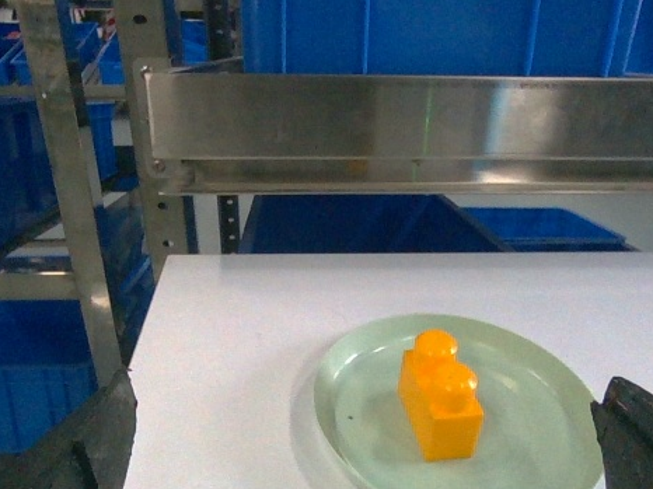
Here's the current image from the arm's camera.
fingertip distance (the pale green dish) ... 28cm
